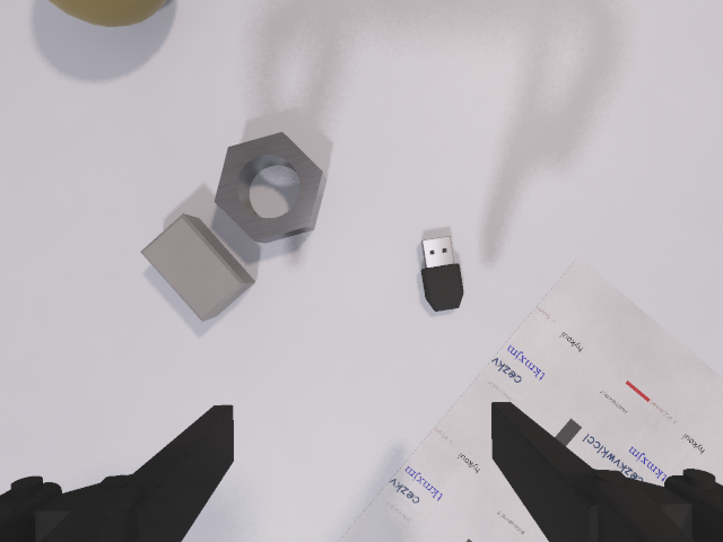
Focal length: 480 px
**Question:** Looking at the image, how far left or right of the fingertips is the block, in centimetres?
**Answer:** left by 6.4

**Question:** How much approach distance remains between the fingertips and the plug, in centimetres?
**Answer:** 6.5

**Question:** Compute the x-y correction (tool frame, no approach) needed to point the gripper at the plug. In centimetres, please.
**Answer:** right by 3.3, then up by 4.3

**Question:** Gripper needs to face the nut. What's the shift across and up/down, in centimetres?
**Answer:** left by 4.8, then up by 8.4

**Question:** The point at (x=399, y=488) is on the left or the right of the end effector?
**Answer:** right

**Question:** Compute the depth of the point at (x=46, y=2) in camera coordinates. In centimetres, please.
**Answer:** 20.9

